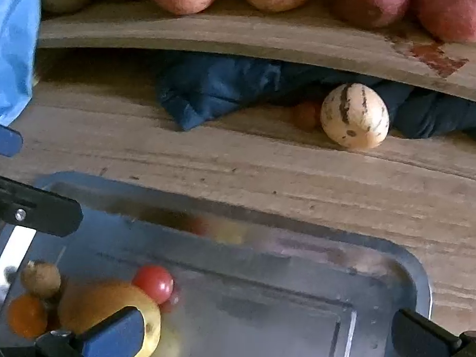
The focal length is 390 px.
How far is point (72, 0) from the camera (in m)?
0.286
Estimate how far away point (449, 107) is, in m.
0.268
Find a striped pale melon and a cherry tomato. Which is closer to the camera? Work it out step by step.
Striped pale melon: pixel (354, 116), depth: about 25.5 cm
Cherry tomato: pixel (154, 283), depth: about 22.2 cm
Compare the depths: 22.2 < 25.5
Closer to the camera: cherry tomato
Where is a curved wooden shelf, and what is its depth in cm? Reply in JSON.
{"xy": [315, 36], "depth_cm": 26.3}
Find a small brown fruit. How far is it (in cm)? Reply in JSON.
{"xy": [40, 278], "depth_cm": 21.9}
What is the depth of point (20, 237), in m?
0.250
